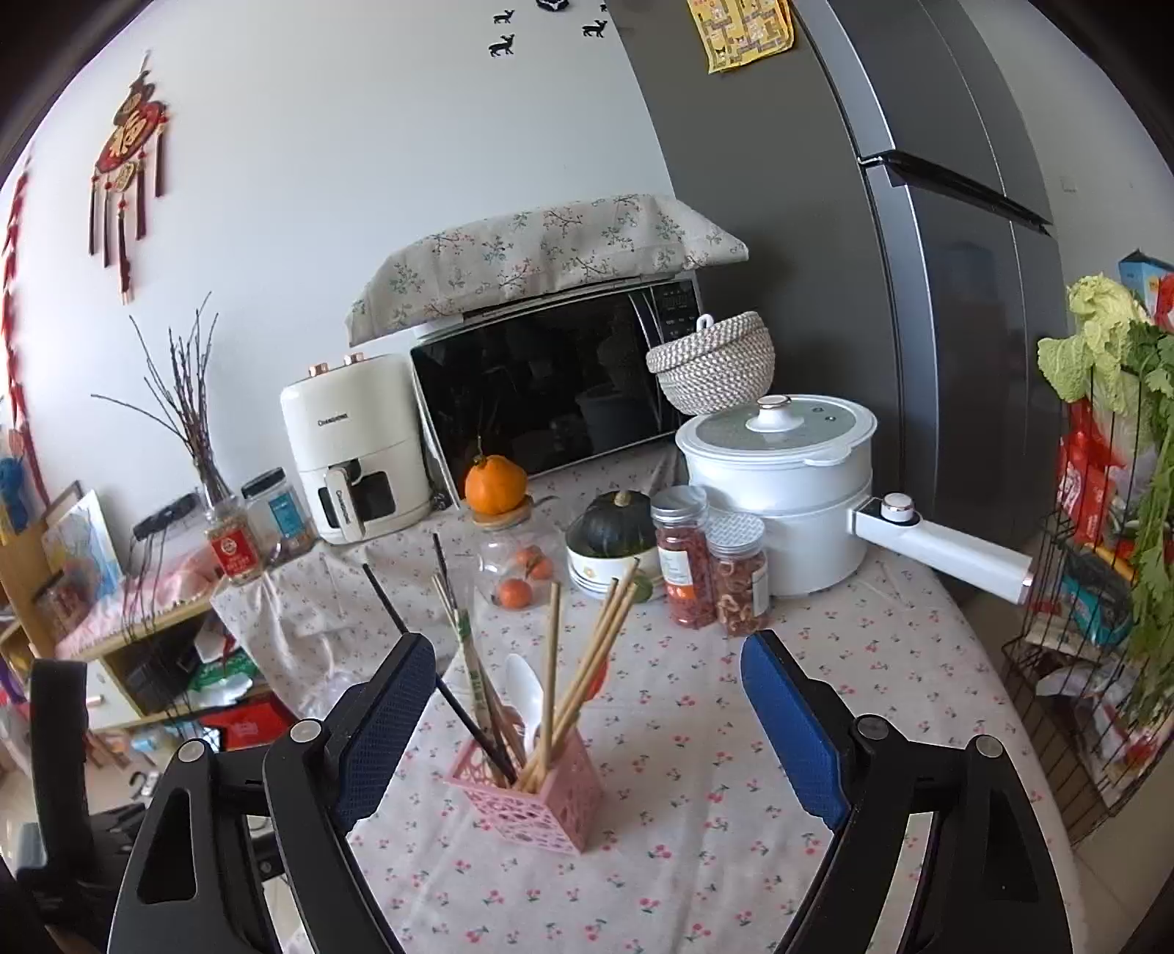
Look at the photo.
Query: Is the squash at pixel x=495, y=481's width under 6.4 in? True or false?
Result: true
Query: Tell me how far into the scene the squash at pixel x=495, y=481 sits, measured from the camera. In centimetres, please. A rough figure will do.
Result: The camera is 53 cm from the squash at pixel x=495, y=481.
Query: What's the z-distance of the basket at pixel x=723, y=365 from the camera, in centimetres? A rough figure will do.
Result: That's 49 cm.
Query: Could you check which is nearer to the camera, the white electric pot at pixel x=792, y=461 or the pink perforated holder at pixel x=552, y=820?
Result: The closer one is the pink perforated holder.
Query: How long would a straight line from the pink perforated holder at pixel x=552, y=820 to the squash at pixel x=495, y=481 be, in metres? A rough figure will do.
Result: About 0.38 m.
